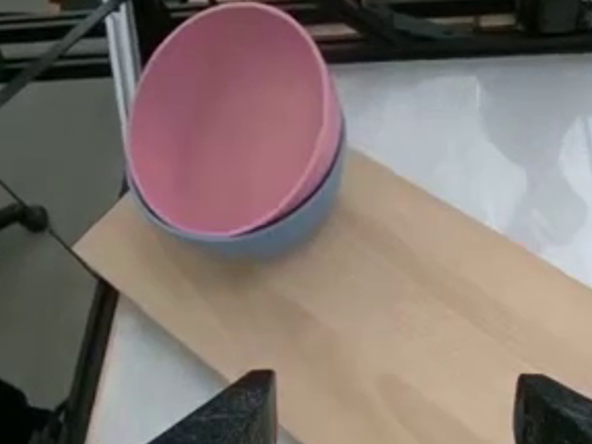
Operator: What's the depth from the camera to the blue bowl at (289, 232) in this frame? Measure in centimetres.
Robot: around 42.8 cm
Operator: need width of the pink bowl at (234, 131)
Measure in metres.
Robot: around 0.146 m
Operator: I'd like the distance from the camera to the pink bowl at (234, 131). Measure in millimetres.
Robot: around 452 mm
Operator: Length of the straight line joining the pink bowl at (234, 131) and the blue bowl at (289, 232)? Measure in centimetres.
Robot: around 8.5 cm
